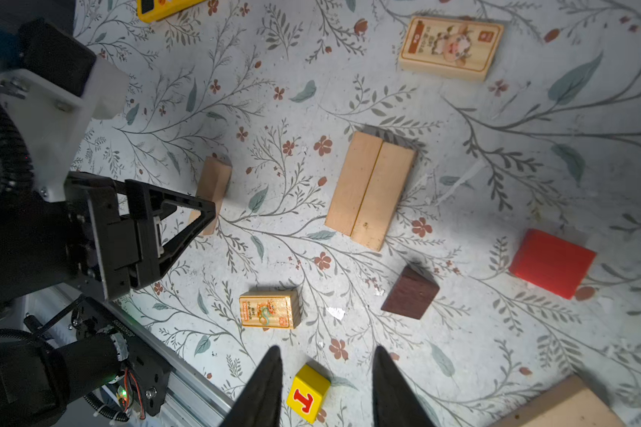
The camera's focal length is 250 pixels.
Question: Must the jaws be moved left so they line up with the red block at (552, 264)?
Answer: No.

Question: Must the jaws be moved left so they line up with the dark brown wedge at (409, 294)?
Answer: No.

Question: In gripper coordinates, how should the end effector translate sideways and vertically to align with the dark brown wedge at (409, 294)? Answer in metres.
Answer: 0.061 m to the right, 0.039 m down.

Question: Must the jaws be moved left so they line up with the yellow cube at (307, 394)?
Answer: Yes.

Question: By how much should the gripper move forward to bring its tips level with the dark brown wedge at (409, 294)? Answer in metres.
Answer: ~0.075 m.

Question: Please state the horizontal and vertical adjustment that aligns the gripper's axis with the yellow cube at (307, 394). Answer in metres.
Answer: 0.015 m to the left, 0.135 m down.

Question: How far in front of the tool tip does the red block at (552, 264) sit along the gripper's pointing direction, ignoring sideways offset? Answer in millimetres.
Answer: ~58 mm.

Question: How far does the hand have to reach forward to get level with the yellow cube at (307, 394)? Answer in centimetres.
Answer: ~6.6 cm.

